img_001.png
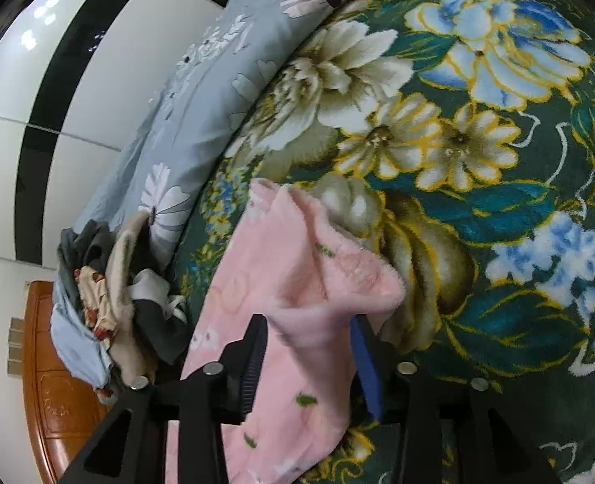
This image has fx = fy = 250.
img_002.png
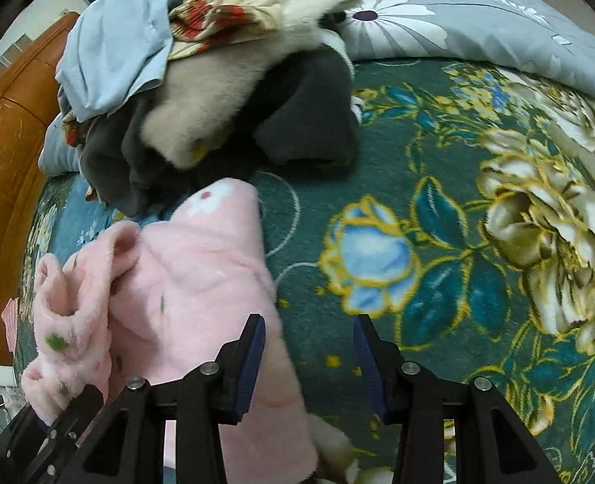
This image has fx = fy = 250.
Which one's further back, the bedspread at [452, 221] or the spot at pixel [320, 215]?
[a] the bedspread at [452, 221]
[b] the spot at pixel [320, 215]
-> [b] the spot at pixel [320, 215]
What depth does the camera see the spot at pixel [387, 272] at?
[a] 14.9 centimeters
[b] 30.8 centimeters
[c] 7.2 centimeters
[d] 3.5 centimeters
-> [a] 14.9 centimeters
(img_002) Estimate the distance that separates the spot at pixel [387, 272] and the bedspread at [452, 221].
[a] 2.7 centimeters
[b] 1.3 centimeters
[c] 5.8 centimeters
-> [c] 5.8 centimeters
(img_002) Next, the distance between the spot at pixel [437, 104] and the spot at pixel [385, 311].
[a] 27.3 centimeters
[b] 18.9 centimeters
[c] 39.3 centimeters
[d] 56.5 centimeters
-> [b] 18.9 centimeters
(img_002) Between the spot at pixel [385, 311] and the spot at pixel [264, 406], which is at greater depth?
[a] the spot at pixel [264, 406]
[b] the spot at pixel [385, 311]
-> [b] the spot at pixel [385, 311]
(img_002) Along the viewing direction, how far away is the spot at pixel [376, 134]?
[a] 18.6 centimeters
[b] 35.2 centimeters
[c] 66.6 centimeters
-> [a] 18.6 centimeters
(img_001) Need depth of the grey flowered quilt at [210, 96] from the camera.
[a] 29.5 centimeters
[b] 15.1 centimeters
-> [a] 29.5 centimeters
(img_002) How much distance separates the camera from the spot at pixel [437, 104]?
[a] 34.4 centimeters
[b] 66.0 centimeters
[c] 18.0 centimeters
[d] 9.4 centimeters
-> [c] 18.0 centimeters
